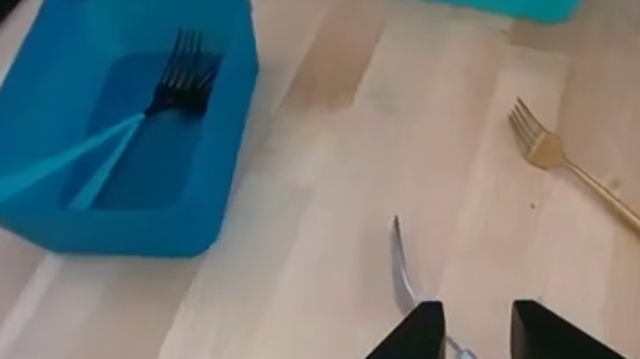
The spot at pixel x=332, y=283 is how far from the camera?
Close to 344mm.

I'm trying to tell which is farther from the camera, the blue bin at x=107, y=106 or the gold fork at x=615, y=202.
The blue bin, by depth.

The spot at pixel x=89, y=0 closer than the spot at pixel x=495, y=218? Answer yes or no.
No.

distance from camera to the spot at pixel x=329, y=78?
Somewhere near 434mm.

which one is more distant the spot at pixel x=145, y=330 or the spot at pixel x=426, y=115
The spot at pixel x=426, y=115 lies farther out.

